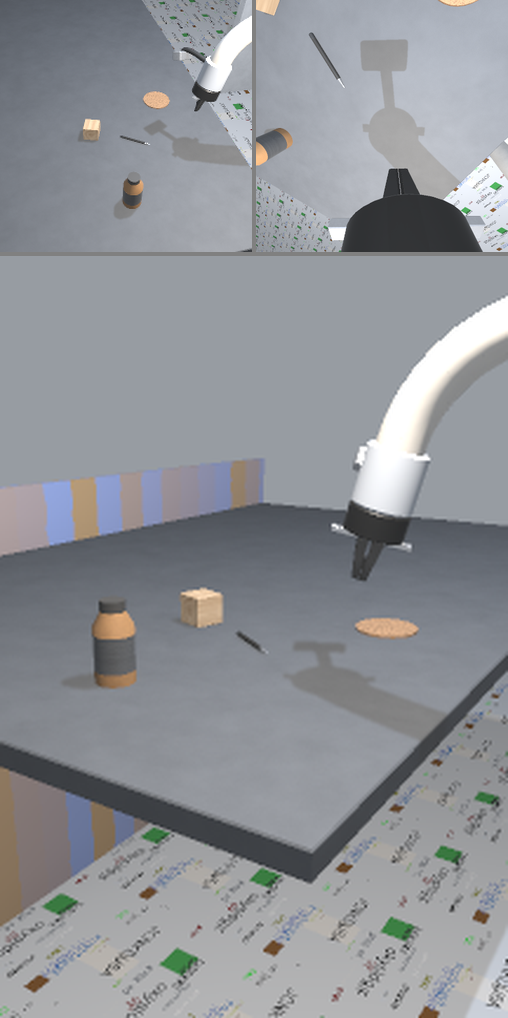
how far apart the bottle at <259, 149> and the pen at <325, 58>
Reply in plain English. About 20.0 cm.
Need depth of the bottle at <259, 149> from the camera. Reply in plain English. 26.3 cm or so.
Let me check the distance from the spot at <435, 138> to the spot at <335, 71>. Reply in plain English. 19.6 cm or so.
